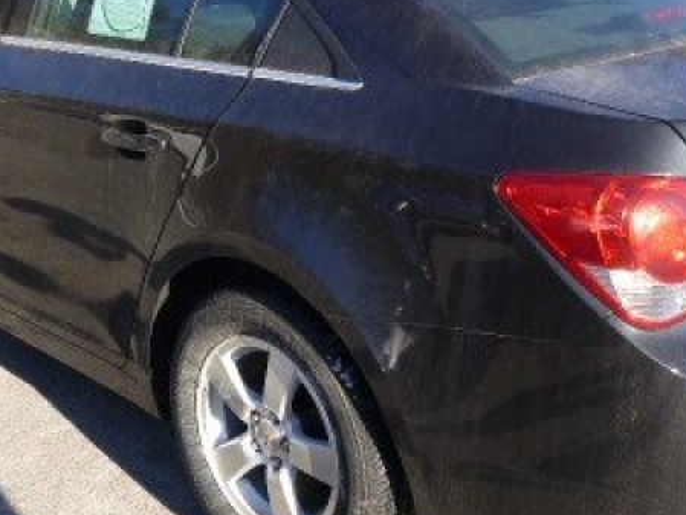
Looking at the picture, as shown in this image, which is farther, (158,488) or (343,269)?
(158,488)

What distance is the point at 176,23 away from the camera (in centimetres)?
303

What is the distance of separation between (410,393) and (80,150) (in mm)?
1215

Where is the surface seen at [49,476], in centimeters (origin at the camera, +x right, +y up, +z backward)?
(-84, -62, -347)

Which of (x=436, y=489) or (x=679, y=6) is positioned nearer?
(x=436, y=489)

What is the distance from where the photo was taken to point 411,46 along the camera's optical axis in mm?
2544

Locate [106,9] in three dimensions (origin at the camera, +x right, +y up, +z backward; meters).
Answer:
(-0.66, 0.68, -3.25)

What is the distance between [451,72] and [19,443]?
1930mm

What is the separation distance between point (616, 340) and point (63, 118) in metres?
1.66

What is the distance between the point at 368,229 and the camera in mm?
2476

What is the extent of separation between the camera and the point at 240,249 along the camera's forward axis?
8.90 feet

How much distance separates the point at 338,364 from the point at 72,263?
3.33ft

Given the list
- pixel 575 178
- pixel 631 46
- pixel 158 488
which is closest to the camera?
pixel 575 178

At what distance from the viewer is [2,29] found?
139 inches

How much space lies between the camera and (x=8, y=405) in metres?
3.88

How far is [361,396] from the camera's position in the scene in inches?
103

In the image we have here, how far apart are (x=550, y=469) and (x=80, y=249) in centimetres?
147

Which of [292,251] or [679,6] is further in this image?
[679,6]

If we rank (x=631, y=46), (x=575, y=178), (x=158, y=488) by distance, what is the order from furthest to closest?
(x=158, y=488)
(x=631, y=46)
(x=575, y=178)

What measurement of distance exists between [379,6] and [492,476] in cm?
103

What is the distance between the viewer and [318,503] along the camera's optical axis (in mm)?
2954

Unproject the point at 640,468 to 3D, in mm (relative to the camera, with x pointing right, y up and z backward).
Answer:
(565, -397, -2321)

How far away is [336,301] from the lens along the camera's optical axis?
8.28ft
